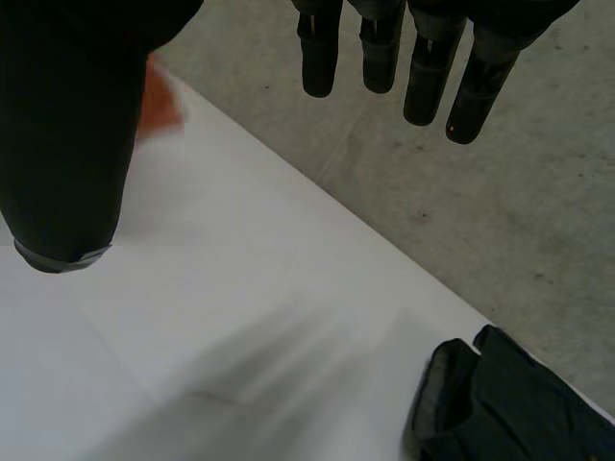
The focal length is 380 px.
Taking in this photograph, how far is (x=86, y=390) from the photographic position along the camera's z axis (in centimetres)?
21.6

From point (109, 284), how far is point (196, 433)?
13.1 cm

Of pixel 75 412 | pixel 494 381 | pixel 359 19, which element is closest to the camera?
pixel 75 412

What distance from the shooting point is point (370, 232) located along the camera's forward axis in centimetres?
69.5

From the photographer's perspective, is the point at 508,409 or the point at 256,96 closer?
the point at 508,409

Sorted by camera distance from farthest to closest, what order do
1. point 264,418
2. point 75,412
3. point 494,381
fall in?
1. point 494,381
2. point 264,418
3. point 75,412

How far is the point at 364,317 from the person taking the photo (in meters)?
0.436

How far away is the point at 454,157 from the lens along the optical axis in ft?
2.083

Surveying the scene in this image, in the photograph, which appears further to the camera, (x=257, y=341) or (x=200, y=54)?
(x=200, y=54)

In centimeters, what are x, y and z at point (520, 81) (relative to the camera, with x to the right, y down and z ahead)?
(33.0, -22.4, 57.3)

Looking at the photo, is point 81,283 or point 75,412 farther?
point 81,283

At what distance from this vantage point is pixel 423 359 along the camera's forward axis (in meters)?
0.424

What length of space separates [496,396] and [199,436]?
22.9cm

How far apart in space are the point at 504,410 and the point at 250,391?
193 mm

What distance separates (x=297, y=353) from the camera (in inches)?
12.98

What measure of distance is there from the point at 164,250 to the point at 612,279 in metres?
0.617

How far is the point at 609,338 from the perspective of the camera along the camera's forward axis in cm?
56.2

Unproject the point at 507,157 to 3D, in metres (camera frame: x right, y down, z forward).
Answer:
(0.322, -0.111, 0.595)

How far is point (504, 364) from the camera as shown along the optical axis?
0.350 m

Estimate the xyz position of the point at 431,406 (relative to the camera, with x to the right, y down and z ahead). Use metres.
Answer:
(0.111, 0.155, 0.325)

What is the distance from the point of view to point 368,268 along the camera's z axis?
0.555 m

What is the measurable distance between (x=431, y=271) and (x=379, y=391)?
1.244 ft

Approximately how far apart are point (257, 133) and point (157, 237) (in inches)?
20.14
